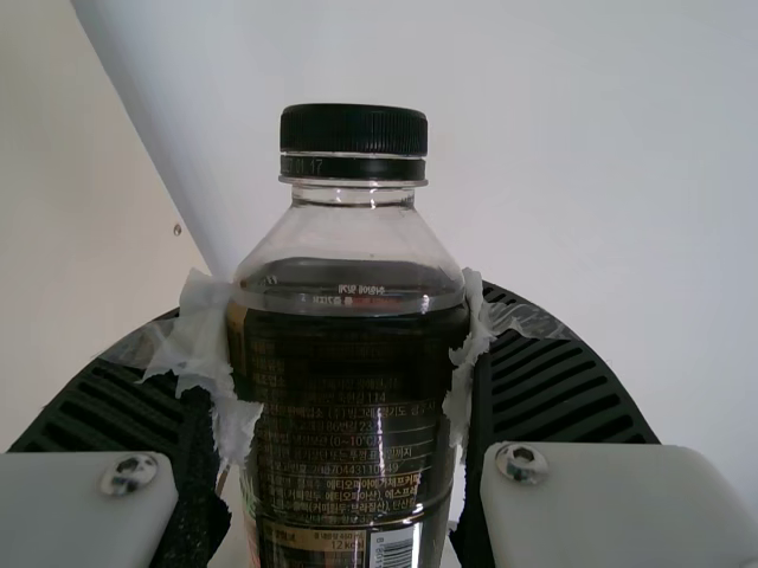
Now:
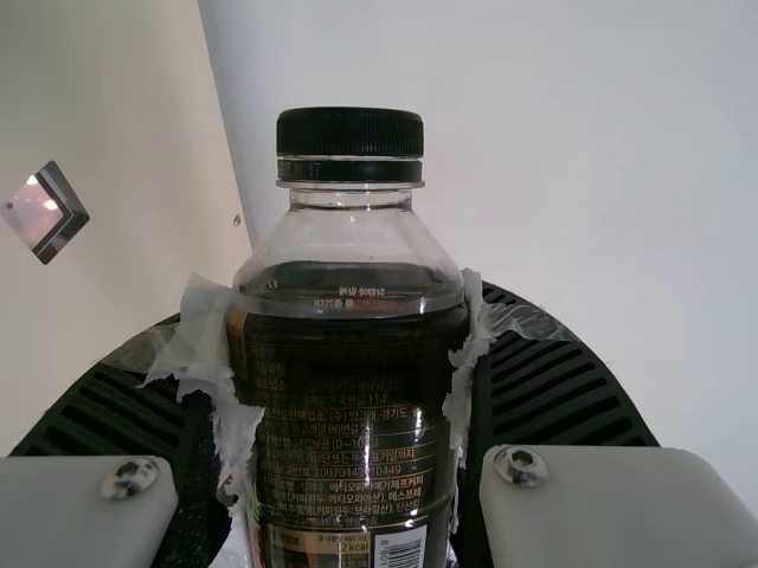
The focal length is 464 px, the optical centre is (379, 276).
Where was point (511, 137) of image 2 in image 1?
[434, 102]
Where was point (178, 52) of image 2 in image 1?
[63, 65]
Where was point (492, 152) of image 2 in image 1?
hidden
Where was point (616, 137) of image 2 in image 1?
[541, 85]
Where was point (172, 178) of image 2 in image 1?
[89, 199]
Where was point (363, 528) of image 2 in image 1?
moved
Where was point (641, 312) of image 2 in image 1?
[606, 264]
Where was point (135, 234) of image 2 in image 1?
[56, 264]
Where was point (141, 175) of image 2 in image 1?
[48, 201]
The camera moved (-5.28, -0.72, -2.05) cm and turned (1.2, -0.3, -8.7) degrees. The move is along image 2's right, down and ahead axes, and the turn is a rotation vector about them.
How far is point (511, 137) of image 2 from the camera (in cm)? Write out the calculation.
Same point in image 1: (434, 102)
Lens distortion: small
With the camera's turn undone = (434, 102) rotated by (-1.2, 0.3, 8.7) degrees = (461, 123)
Shift in x = 461 - 511 = -50 px
Pixels from centre = 461 - 379 = 82 px
Depth = (focal length * move right - pixels from centre * move ahead) / shift = (464 * (-5.28) - 82 * (-2.05)) / (-50) = (-2449.92 - (-168.1)) / (-50) = -2281.82 / (-50) = 45.6 cm
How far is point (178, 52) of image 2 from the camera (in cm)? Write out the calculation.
Same point in image 1: (63, 65)
Lens distortion: small
With the camera's turn undone = (63, 65) rotated by (-1.2, 0.3, 8.7) degrees = (104, 33)
Shift in x = 104 - 178 = -74 px
Pixels from centre = 104 - 379 = -275 px
Depth = (focal length * move right - pixels from centre * move ahead) / shift = (464 * (-5.28) - (-275) * (-2.05)) / (-74) = (-2449.92 - 563.75) / (-74) = -3013.67 / (-74) = 40.7 cm
